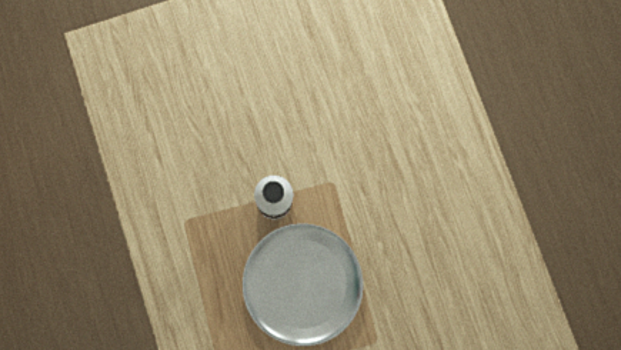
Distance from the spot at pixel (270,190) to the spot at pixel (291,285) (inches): 7.3 inches
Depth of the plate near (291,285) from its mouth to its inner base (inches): 0.6 inches
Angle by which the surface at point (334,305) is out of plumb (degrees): 88°
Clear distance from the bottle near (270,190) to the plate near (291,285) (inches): 0.6 inches
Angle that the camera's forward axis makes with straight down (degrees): 9°
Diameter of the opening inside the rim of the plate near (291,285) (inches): 7.1 inches
